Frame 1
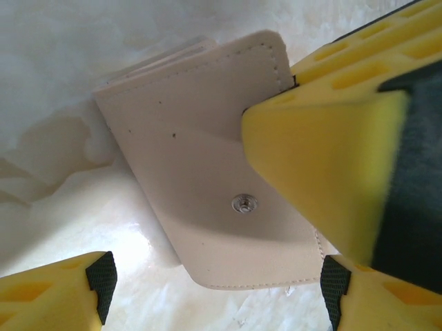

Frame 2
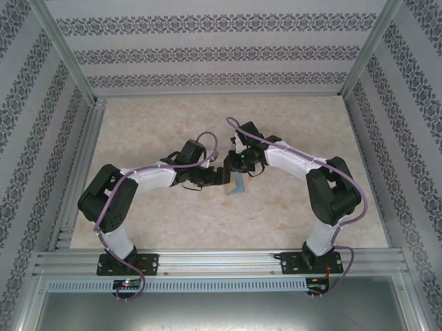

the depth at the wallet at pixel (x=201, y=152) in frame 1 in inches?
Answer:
It's roughly 3.7 inches from the lens.
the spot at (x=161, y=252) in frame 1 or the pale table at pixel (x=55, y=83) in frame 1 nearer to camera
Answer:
The pale table at pixel (x=55, y=83) in frame 1 is nearer.
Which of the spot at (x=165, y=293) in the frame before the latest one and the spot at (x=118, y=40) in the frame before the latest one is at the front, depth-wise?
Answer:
The spot at (x=118, y=40) in the frame before the latest one is nearer the lens.
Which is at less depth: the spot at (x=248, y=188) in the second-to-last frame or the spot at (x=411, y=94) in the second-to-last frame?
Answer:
That would be the spot at (x=411, y=94) in the second-to-last frame.
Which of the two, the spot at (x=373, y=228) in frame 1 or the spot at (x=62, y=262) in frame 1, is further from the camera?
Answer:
It would be the spot at (x=62, y=262) in frame 1.
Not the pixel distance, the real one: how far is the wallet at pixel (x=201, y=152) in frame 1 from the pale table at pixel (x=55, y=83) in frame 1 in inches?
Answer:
Looks like 2.5 inches.
